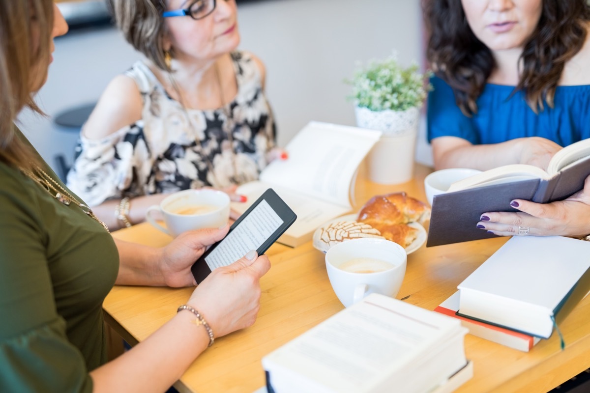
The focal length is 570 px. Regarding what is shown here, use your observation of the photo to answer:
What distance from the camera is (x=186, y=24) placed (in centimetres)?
152

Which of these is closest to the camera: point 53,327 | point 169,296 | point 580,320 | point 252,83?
point 53,327

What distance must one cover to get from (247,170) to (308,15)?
1382mm

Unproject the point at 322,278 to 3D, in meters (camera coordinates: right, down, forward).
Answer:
(0.05, 0.15, 1.05)

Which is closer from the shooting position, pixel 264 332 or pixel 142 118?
pixel 264 332

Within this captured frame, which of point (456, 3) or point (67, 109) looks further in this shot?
point (67, 109)

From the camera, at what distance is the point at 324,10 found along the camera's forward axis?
293cm

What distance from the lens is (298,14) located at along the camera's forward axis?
285 cm

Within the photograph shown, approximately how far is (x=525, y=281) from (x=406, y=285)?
216 mm

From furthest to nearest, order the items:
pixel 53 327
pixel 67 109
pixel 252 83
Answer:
1. pixel 67 109
2. pixel 252 83
3. pixel 53 327

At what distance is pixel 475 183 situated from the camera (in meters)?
0.94

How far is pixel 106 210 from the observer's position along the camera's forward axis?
150 cm

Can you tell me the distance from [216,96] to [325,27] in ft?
4.59

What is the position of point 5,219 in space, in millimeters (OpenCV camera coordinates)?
(-354, 28, 695)

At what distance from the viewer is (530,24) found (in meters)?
1.46

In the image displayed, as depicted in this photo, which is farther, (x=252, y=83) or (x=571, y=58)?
(x=252, y=83)

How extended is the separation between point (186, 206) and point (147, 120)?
0.44m

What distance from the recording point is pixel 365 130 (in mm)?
1444

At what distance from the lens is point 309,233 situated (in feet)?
3.98

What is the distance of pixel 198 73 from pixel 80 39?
0.94m

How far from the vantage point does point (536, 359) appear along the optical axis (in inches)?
31.0

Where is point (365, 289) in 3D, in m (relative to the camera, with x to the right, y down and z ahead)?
(0.11, 0.14, 0.85)

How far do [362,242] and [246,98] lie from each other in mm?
977
